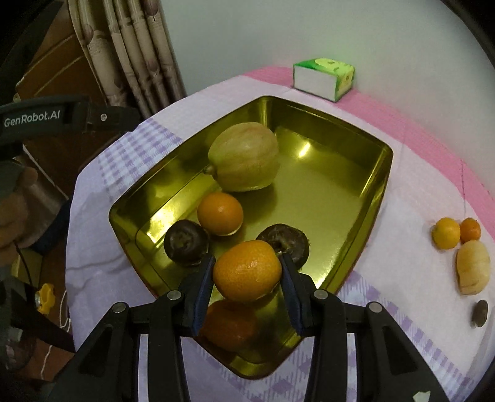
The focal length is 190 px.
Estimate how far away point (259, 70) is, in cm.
40.5
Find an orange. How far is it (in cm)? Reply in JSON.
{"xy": [246, 272], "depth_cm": 9.4}
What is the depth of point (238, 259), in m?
0.10
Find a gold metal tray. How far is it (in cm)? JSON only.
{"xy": [327, 190], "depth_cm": 18.2}
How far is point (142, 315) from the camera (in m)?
0.07
